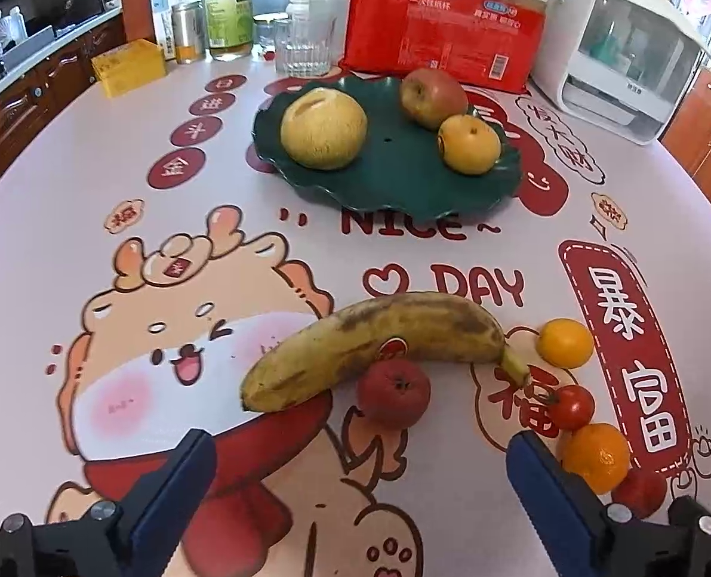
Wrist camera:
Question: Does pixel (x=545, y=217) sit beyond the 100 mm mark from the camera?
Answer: Yes.

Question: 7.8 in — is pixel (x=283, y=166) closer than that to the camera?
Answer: No.

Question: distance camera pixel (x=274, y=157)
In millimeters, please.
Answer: 262

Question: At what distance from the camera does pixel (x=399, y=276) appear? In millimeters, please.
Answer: 234

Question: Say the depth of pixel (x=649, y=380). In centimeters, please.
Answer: 20.5

